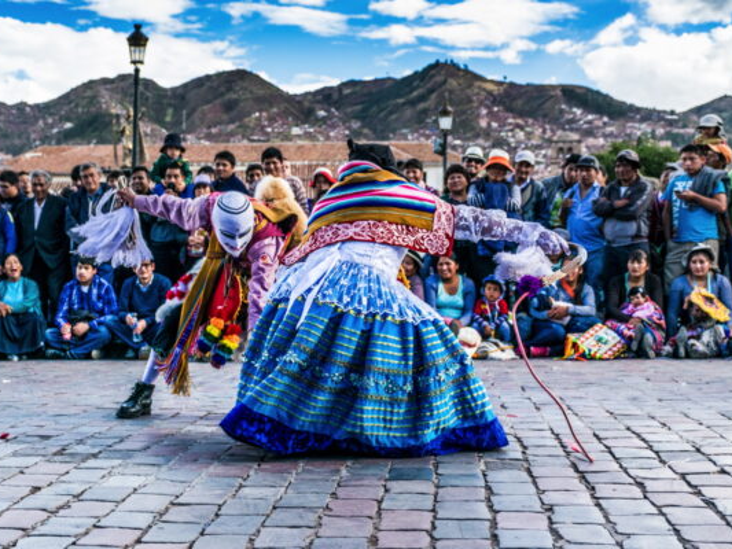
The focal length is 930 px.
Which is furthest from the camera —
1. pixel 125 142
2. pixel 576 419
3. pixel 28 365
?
pixel 125 142

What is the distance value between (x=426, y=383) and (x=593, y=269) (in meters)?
6.03

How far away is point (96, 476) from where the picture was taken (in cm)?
445

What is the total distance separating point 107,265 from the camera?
10801 millimetres

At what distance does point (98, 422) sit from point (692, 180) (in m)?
7.20

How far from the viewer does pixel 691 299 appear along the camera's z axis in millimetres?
9970

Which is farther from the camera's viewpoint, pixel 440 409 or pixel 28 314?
pixel 28 314

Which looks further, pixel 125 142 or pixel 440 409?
pixel 125 142

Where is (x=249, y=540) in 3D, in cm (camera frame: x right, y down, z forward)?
(-44, 100, 349)

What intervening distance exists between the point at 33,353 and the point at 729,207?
26.7ft

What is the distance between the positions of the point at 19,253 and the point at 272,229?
6089 mm

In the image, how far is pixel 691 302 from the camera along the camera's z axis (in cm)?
999

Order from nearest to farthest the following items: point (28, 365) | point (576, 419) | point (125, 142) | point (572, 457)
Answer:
point (572, 457)
point (576, 419)
point (28, 365)
point (125, 142)

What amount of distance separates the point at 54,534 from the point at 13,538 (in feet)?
0.49

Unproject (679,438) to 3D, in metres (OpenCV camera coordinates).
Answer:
(1.78, 0.93, 5.29)

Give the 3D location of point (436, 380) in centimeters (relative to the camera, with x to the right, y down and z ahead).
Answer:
(38, 57, 497)

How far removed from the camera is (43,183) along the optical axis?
11298mm

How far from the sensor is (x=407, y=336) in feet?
16.4

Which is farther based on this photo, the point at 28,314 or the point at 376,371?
the point at 28,314

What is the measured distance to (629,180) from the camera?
10.4 metres

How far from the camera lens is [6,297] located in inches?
420

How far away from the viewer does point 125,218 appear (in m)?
6.14

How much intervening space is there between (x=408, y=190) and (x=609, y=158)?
61782 millimetres
